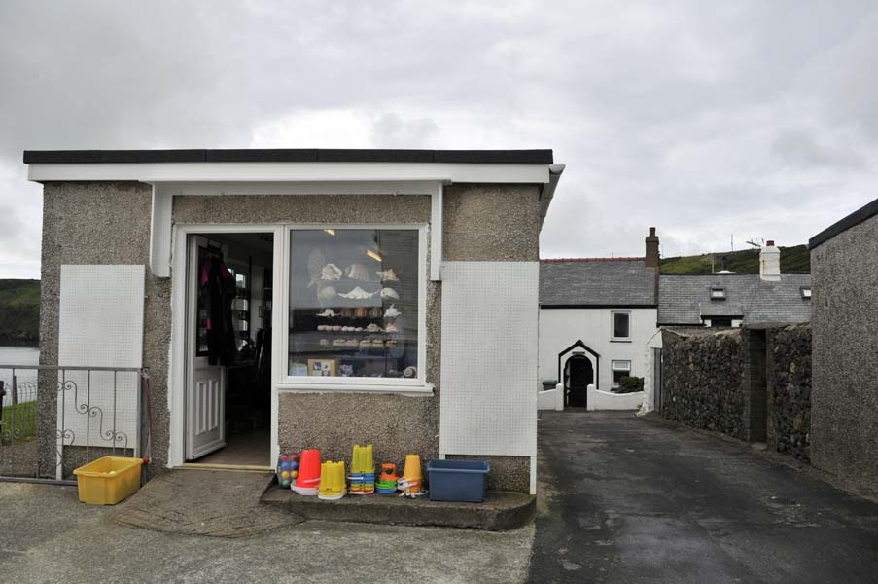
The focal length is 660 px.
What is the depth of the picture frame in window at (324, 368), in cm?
601.2
